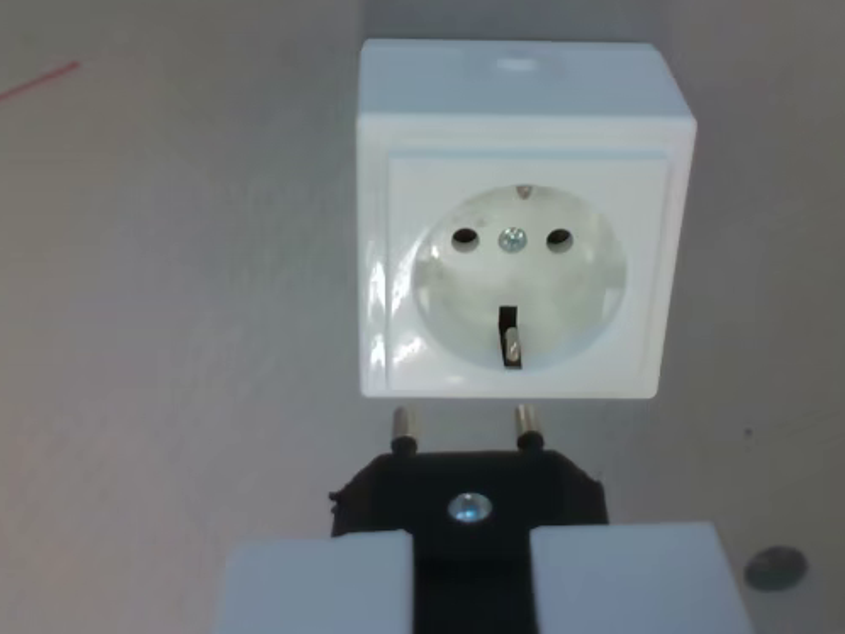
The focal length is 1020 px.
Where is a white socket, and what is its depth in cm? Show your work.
Position in the image: (523, 165)
Opposite edges: (359, 218), (680, 221)
Size in the image = sqrt((680 - 359)^2 + (221 - 218)^2) = 321 px
Real size ≈ 5.9 cm
Depth = focal length * real size / size in the image = 1020 * 5.9 / 321 = 18.7 cm
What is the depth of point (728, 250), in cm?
24.8
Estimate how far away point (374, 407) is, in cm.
26.6
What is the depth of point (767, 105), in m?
0.232
